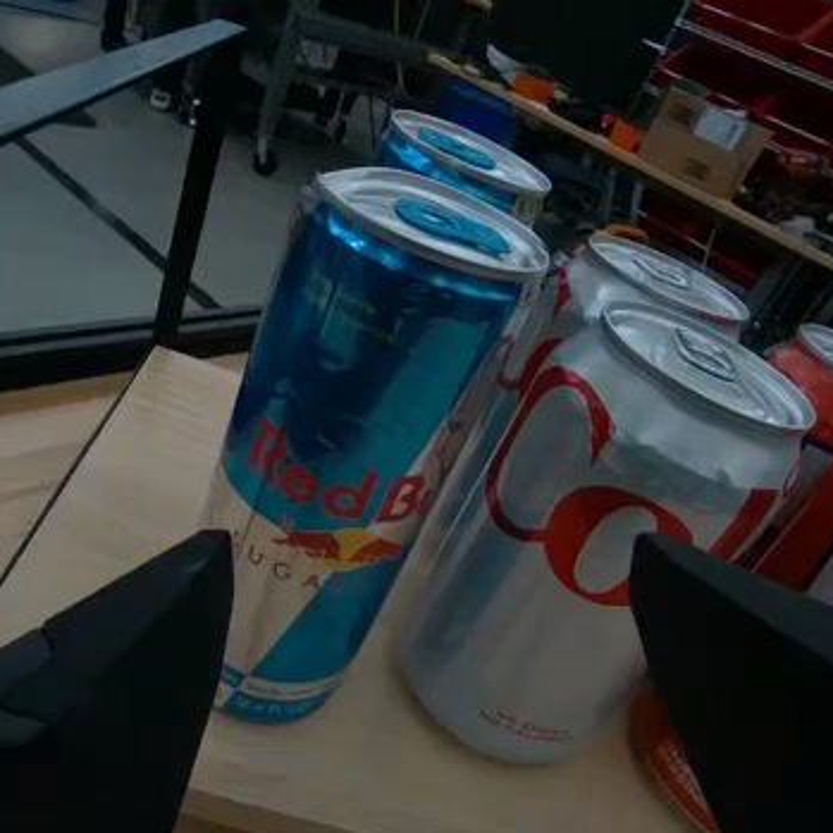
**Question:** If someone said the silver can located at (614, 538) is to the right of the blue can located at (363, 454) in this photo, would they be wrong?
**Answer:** no

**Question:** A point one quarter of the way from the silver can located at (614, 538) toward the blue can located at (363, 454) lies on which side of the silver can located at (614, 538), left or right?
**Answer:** left

